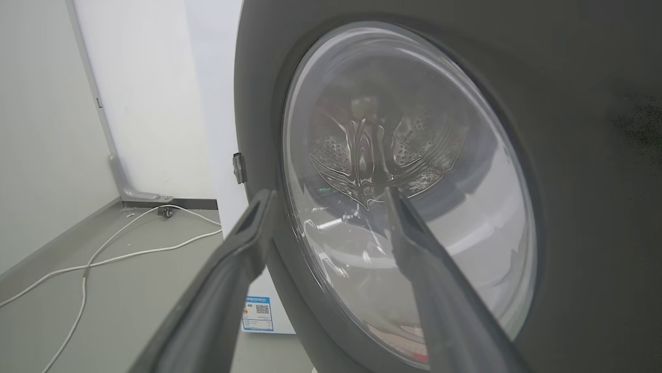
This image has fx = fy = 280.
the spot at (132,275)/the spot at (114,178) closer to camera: spot at (132,275)
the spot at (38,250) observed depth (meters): 0.84
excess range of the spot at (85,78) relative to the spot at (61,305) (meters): 0.20
